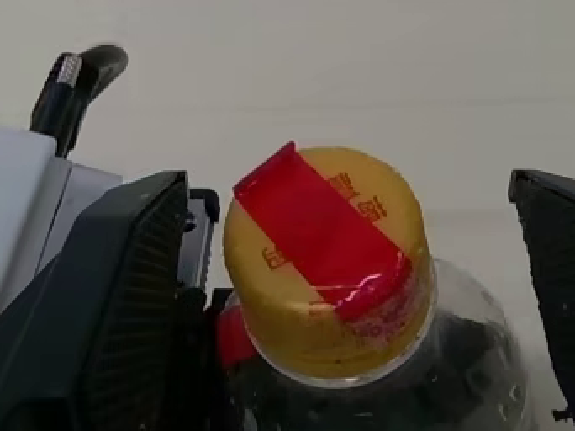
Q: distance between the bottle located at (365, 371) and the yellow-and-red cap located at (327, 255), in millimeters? 22 millimeters.
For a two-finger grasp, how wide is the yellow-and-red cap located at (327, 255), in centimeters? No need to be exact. 3 centimeters.
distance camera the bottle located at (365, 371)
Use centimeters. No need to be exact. 10 centimeters.
